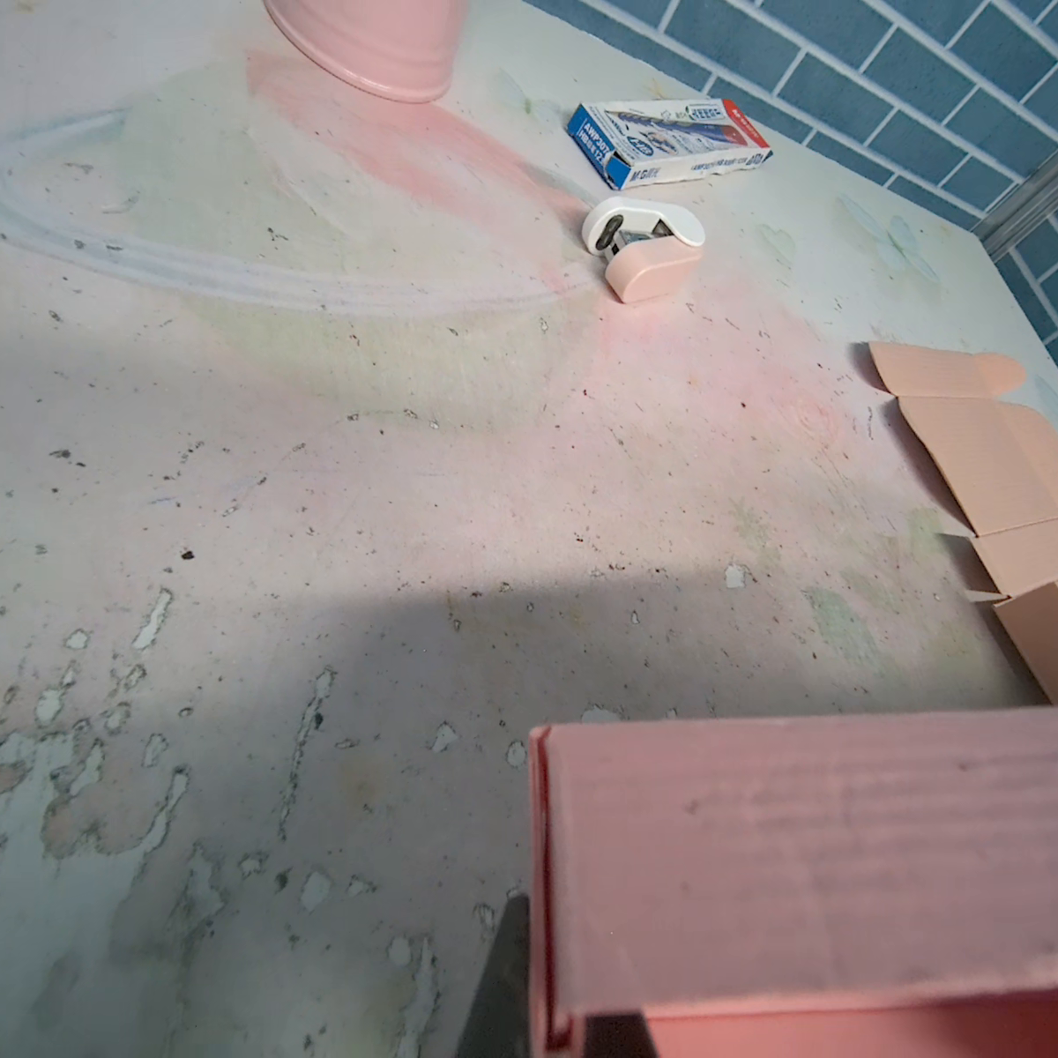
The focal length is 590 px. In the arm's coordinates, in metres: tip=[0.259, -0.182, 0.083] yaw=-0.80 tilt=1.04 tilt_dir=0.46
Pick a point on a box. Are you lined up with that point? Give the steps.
Box: pixel (655, 141)
Going straight down, the gripper lands at: (542, 922)
Gap right in the picture ≈ 0.108 m
Gap up in the picture ≈ 0.400 m
Picture right, in the arm's axes = (cos(yaw), sin(yaw)) = (cos(-0.80), sin(-0.80)) = (0.697, -0.717)
Picture up, in the arm's axes = (-sin(yaw), cos(yaw)) = (0.717, 0.697)
Move = gap right × picture right + gap up × picture up = 0.108 × (0.697, -0.717) + 0.400 × (0.717, 0.697) = (0.362, 0.201) m
Target = tip + move = (0.259, -0.182) + (0.362, 0.201) = (0.621, 0.019) m
Length of the move = √(0.362² + 0.201²) = 0.414 m
Lined up (within 0.02 m)? 0.414 ≥ 0.02, so no
